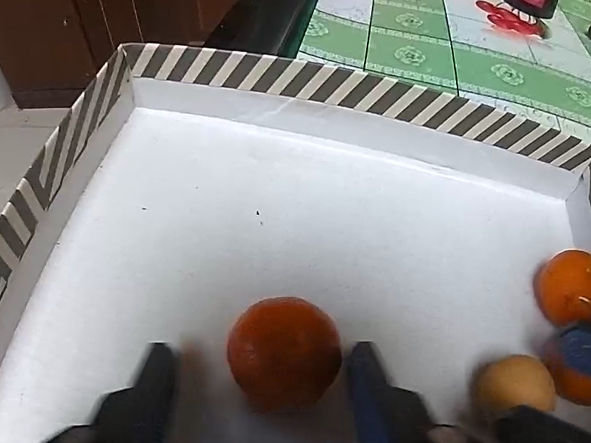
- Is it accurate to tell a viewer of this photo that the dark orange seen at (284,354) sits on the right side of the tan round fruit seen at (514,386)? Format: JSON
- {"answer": "no"}
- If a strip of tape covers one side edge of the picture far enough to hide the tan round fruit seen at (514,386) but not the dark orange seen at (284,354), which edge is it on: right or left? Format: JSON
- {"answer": "right"}
